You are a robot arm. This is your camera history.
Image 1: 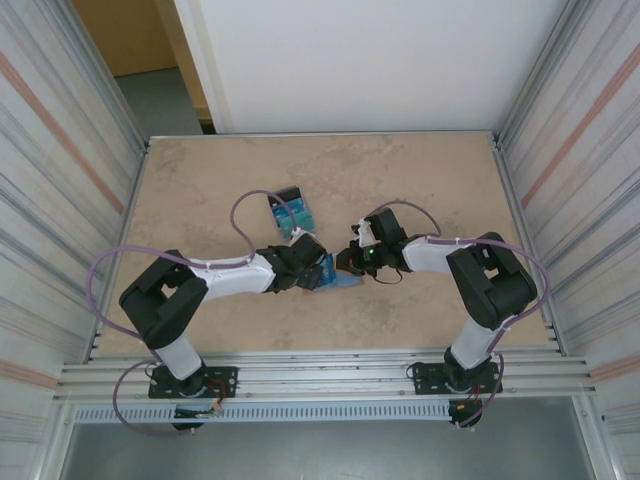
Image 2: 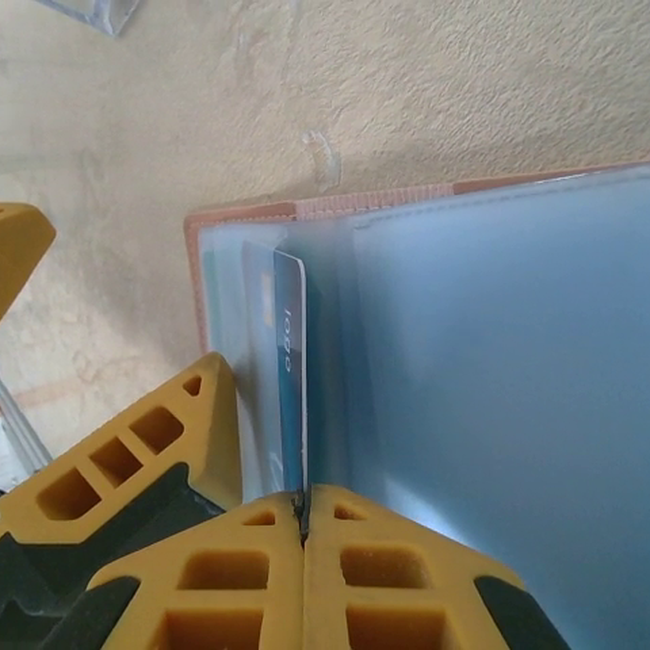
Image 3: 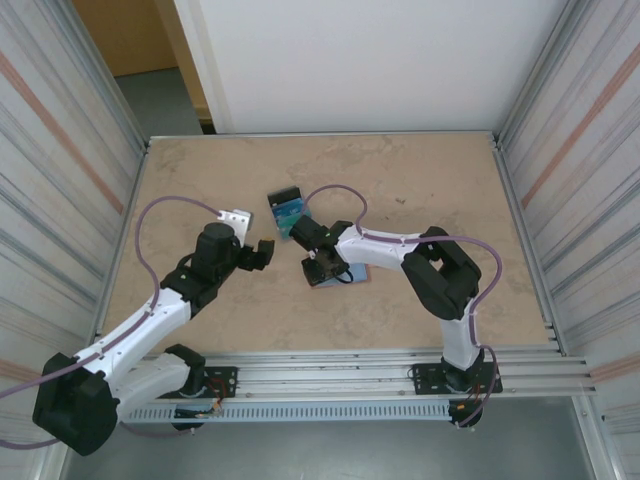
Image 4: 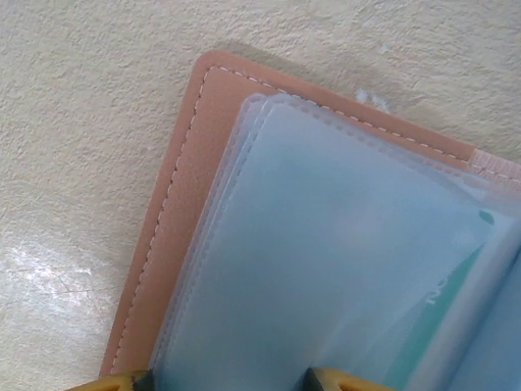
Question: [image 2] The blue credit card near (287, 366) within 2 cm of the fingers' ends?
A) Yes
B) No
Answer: B

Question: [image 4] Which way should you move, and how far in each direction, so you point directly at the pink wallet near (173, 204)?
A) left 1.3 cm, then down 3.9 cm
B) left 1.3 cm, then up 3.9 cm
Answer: B

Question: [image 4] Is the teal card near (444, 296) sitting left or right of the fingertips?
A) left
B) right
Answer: B

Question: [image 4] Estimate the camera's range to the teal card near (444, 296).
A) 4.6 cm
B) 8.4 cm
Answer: B

